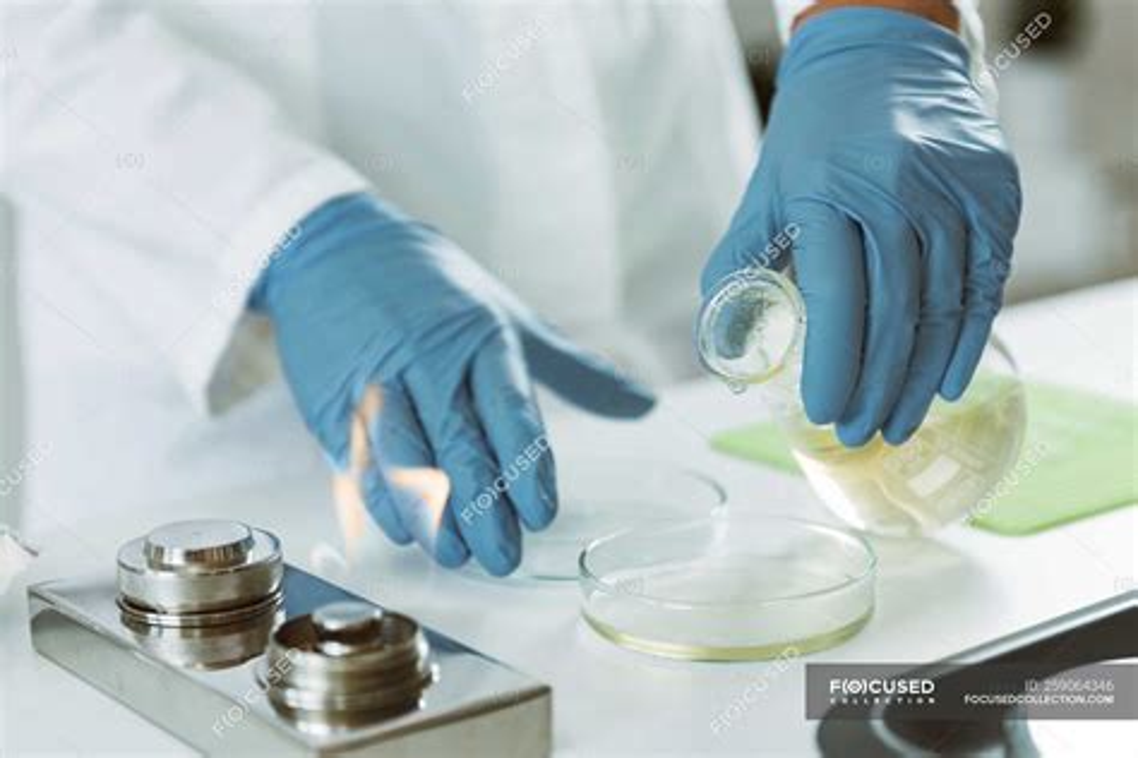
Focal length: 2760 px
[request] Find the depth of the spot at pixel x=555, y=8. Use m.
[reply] It's roughly 1.284 m from the lens.
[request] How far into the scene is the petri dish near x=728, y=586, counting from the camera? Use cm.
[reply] I'd say 96.0 cm.
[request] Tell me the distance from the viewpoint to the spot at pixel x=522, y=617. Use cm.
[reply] Approximately 97.5 cm.
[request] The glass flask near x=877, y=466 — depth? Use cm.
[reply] The camera is 99.2 cm from the glass flask near x=877, y=466.
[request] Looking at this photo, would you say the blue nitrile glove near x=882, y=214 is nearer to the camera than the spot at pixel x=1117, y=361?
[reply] yep
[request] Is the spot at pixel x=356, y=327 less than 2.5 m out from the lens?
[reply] yep
